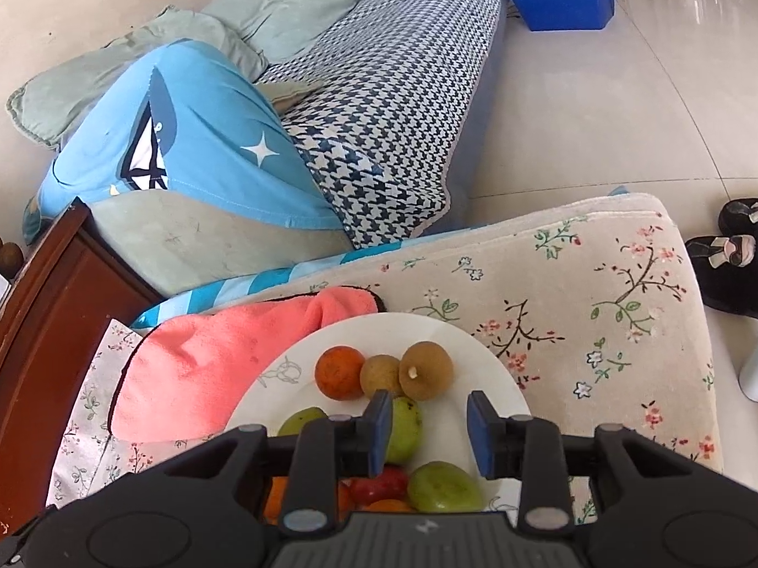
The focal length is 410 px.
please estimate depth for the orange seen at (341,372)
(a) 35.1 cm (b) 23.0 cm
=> (b)
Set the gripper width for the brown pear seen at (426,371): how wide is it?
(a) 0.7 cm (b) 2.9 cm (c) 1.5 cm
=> (b)
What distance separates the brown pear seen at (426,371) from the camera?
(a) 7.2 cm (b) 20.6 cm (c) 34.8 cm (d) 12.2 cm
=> (b)
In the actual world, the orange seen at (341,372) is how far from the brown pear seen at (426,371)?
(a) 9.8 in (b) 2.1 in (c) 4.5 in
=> (b)
